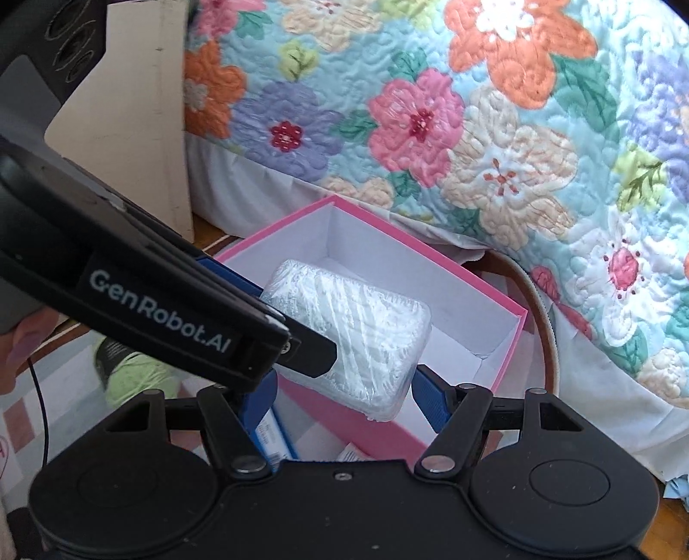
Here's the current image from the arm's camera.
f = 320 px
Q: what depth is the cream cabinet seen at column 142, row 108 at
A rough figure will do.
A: Approximately 0.28 m.
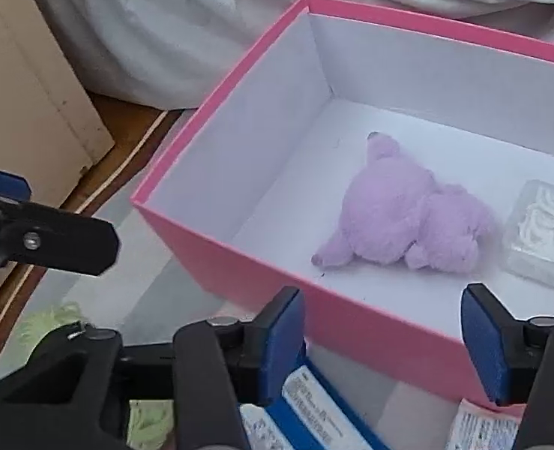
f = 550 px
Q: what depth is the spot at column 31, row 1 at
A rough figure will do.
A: Approximately 0.40 m.
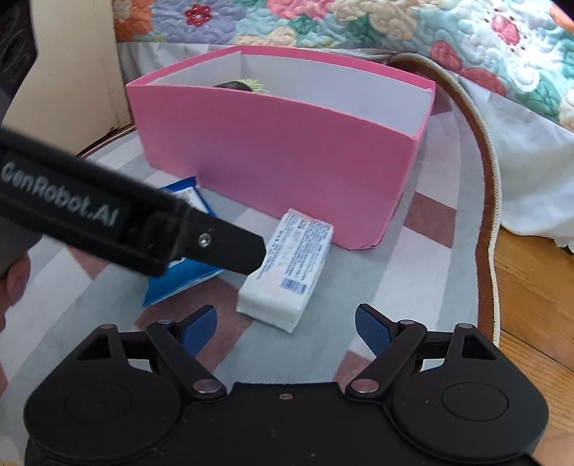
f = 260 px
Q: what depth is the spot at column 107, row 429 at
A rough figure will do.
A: Approximately 0.04 m.
